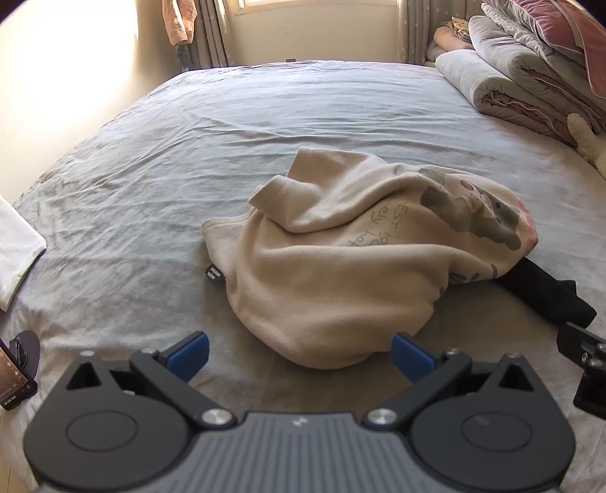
Along the camera's viewing axis, point (191, 325) is 23.2 cm out.
The crumpled sweatshirt at (352, 266) appears at a camera distance of 19.9 cm.
The front-to-back separation from point (183, 163) back to point (177, 41) is 109.6 cm.
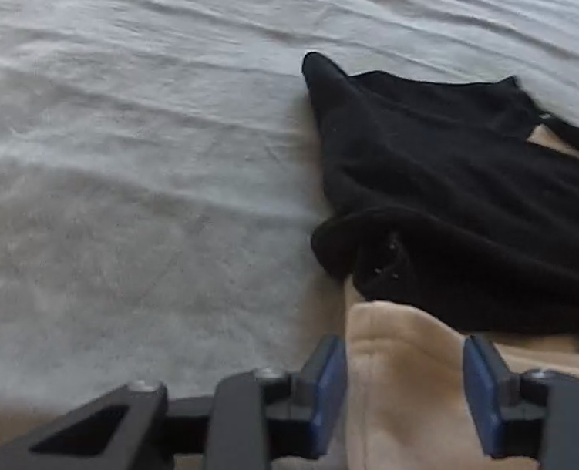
Along the camera's viewing axis, the black garment at (534, 209) is 26.0 cm out.
Point (144, 189) appears at a camera distance of 23.2 cm.
The front-to-back separation from point (125, 177) back to point (122, 8) is 10.3 cm.
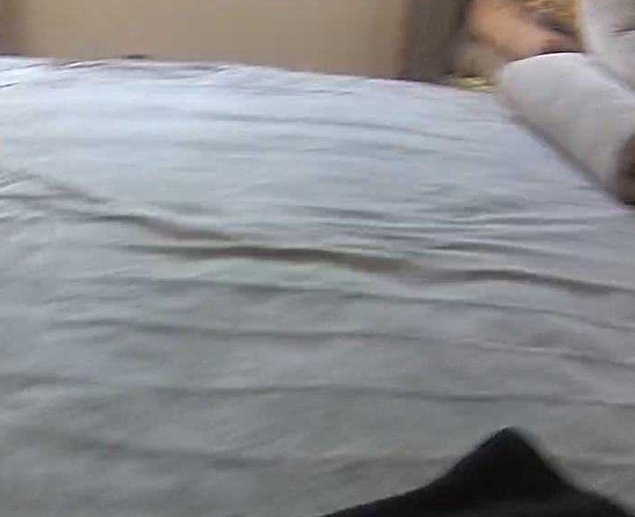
Along the camera's viewing axis, point (477, 310) is 47.9 cm out.
Point (202, 409) appears at a camera distance of 32.9 cm.
The front-to-back separation from the grey bedsheet at (124, 264) back to point (508, 214) is 23.8 cm.
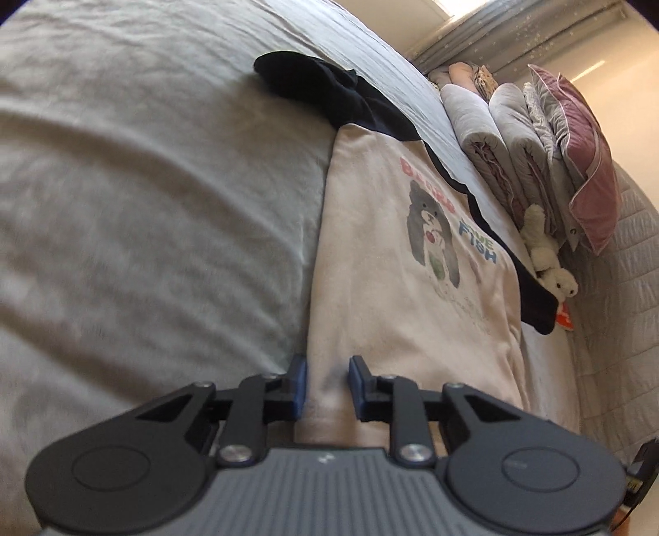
Along the camera's viewing axis, the cream sweatshirt at (391, 268) is 23.3 cm out.
The grey bed at (144, 206) appears at a camera distance of 12.6 cm.
The front-to-back separation from point (226, 181) back to point (392, 311) is 4.0 cm.
